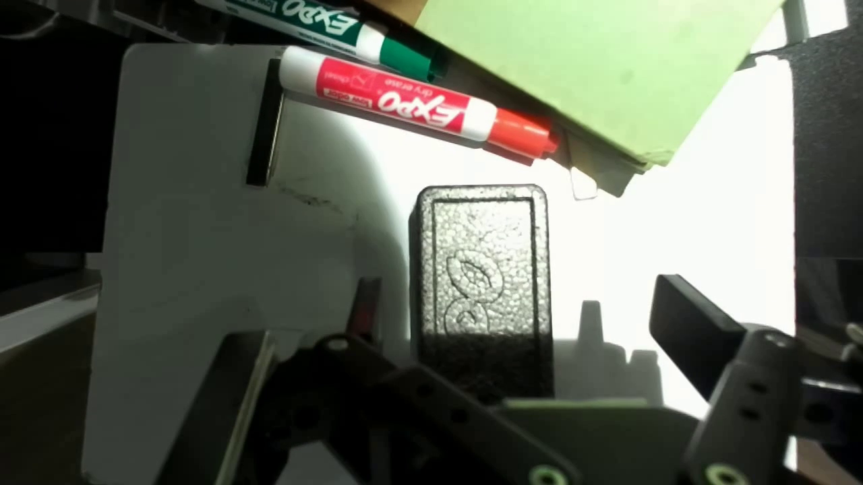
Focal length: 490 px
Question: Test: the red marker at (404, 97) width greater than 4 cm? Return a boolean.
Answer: false

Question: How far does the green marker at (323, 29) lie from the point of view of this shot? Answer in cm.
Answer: Somewhere near 20.4 cm.

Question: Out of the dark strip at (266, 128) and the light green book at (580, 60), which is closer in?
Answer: The light green book is the nearer one.

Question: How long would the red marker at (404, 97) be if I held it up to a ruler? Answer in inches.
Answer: Around 4.7 in long.

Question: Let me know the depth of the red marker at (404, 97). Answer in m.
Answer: Around 0.203 m.

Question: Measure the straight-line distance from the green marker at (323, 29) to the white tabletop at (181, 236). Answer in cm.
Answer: Straight line: 11.5 cm.

